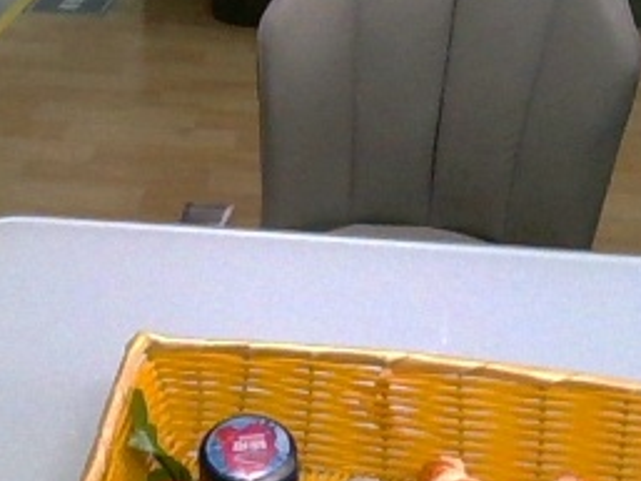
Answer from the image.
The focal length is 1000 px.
- what is the distance from camera to the spot at pixel (594, 165) minus the distance to the spot at pixel (313, 260)
Tell me briefly.
- Just about 0.255 m.
- I'd like the distance from the camera to the spot at pixel (63, 442). Answer in a sentence.
- The camera is 0.602 m from the spot at pixel (63, 442).
- Find the distance between the spot at pixel (288, 85) and the spot at pixel (63, 442). Answer in a sentence.
- My estimate is 0.574 m.
- Camera-wise, the spot at pixel (477, 385) or the spot at pixel (589, 26), which is closer? Tell me briefly.
- the spot at pixel (477, 385)
- How far is the spot at pixel (614, 18) from me, looking through this camera? Answer in a sentence.
- The depth is 1.011 m.
- Please give distance of the spot at pixel (614, 18) from the spot at pixel (594, 165). Tell me briefly.
- Roughly 0.149 m in a straight line.
